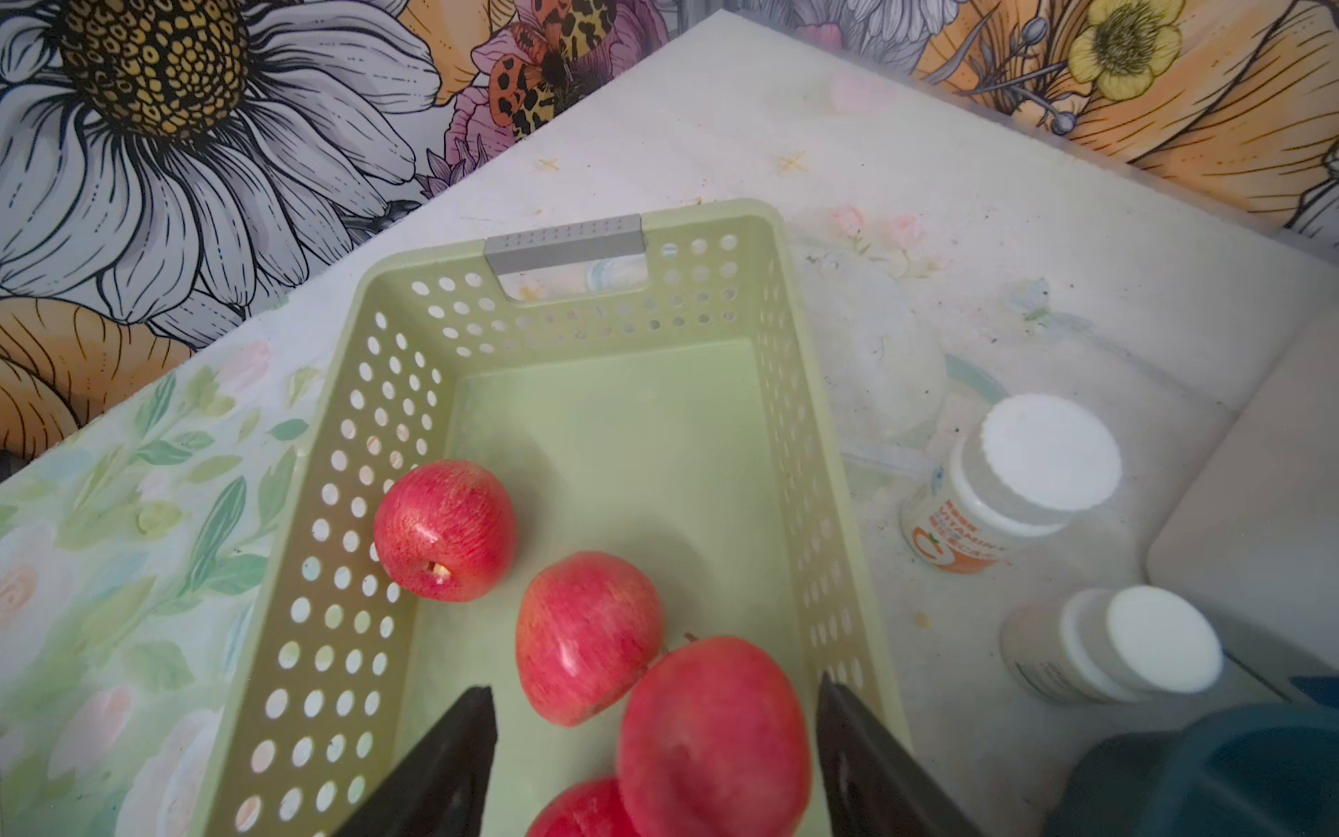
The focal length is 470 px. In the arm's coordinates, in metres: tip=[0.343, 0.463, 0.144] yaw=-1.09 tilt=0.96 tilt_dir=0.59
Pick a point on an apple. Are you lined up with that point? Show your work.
Apple: pixel (593, 614)
Where the gripper would land, going straight down: (702, 705)
Offset right in the picture ~ -0.036 m
Offset up in the picture ~ 0.028 m
Picture right, in the arm's axes = (cos(yaw), sin(yaw)) = (cos(-1.09), sin(-1.09)) = (0.462, -0.887)
Picture up, in the arm's axes = (-sin(yaw), cos(yaw)) = (0.887, 0.462)
Move = offset right * picture right + offset up * picture up = -0.036 * (0.462, -0.887) + 0.028 * (0.887, 0.462) = (0.008, 0.045) m
Goal = tip + move = (0.343, 0.463) + (0.008, 0.045) = (0.351, 0.508) m
Length of the move = sqrt(0.008**2 + 0.045**2) = 0.046 m
Lined up (within 0.02 m)? 0.046 >= 0.02, so no
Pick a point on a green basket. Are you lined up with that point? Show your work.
Green basket: pixel (639, 405)
Where the gripper would land, going straight down: (702, 705)
Offset right in the picture ~ -0.032 m
Offset up in the picture ~ 0.145 m
Picture right, in the arm's axes = (cos(yaw), sin(yaw)) = (cos(-1.09), sin(-1.09)) = (0.462, -0.887)
Picture up, in the arm's axes = (-sin(yaw), cos(yaw)) = (0.887, 0.462)
Move = offset right * picture right + offset up * picture up = -0.032 * (0.462, -0.887) + 0.145 * (0.887, 0.462) = (0.114, 0.095) m
Goal = tip + move = (0.343, 0.463) + (0.114, 0.095) = (0.457, 0.558) m
Length of the move = sqrt(0.114**2 + 0.095**2) = 0.148 m
Lined up (within 0.02 m)? 0.148 >= 0.02, so no
